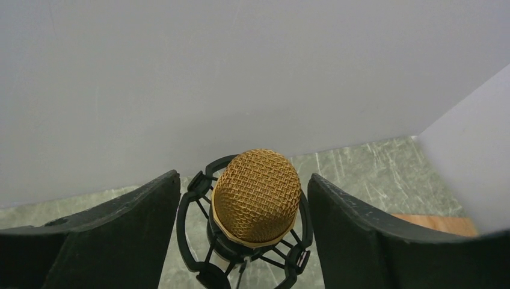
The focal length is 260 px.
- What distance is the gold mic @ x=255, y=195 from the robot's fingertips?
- Around 27 mm
